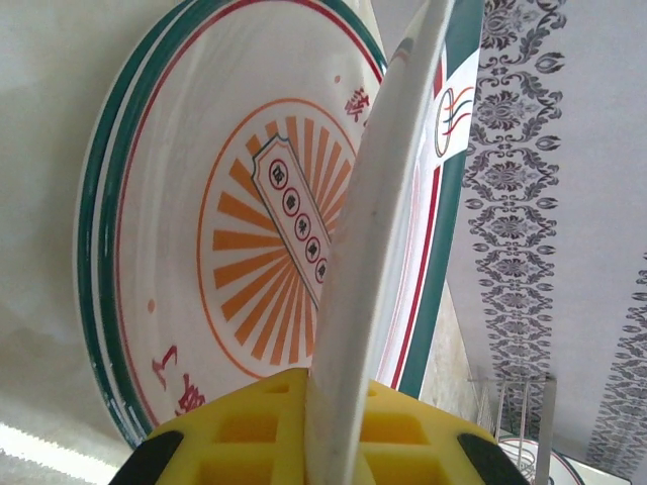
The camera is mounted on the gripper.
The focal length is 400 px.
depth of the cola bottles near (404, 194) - not in this picture
farther from lens, the spot at (199, 434) or the spot at (576, 411) - the spot at (576, 411)
